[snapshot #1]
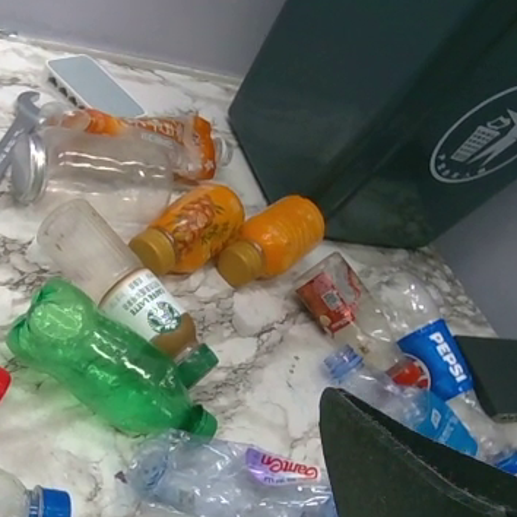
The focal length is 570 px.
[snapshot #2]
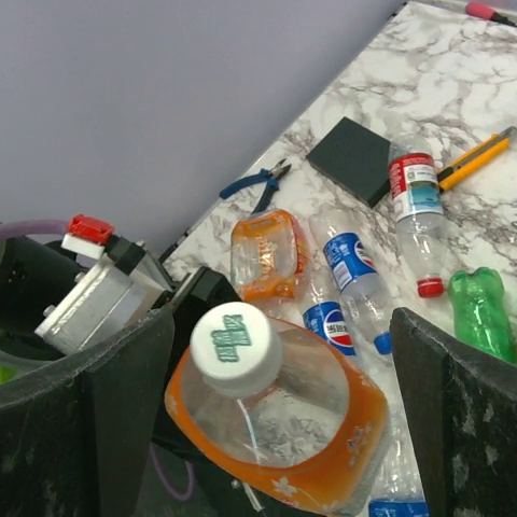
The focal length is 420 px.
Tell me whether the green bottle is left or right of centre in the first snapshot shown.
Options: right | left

left

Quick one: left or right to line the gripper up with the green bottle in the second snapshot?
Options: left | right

right

